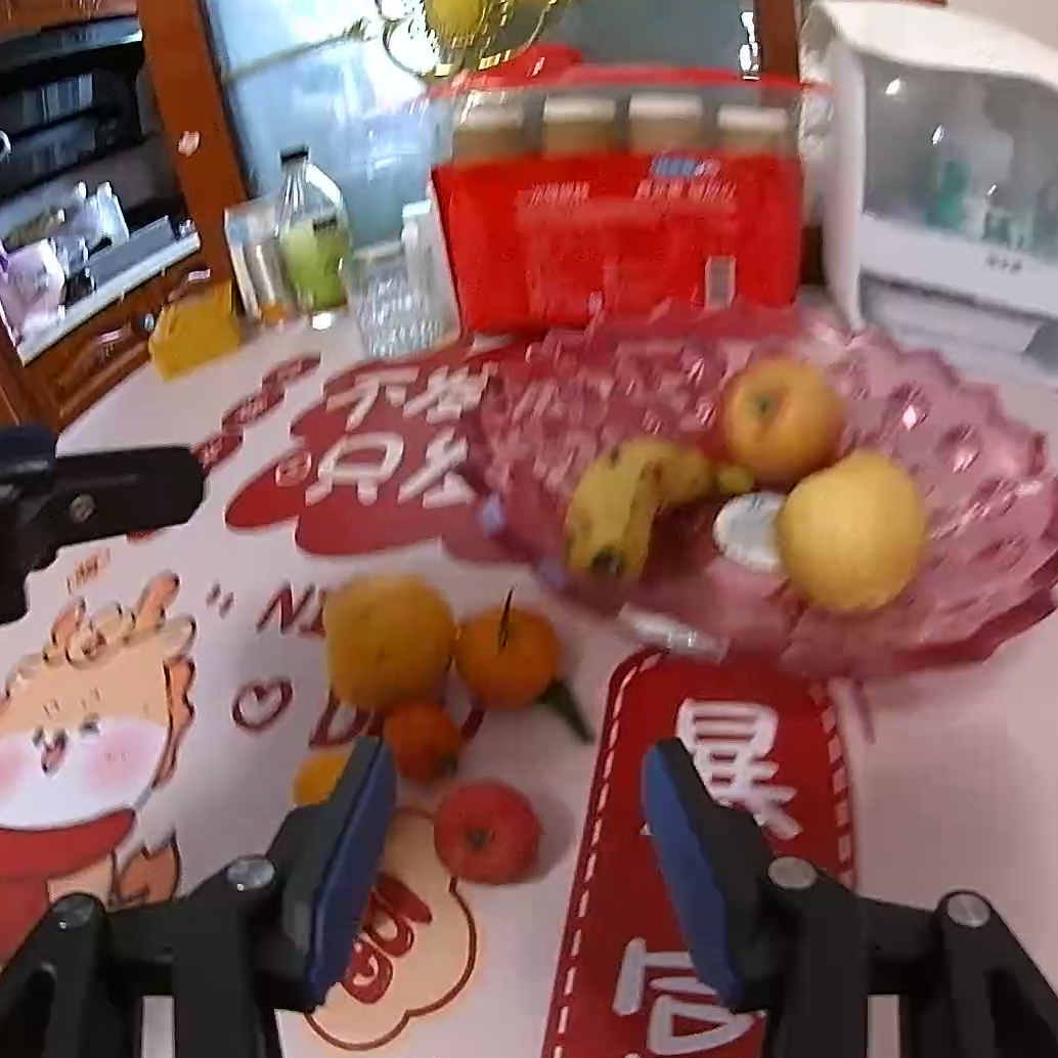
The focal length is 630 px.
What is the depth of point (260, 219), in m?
0.60
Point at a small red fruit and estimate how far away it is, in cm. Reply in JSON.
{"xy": [490, 830], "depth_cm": 18.0}
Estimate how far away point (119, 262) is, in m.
1.26
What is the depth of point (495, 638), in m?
0.23
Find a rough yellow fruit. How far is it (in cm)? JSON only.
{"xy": [853, 525], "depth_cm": 20.6}
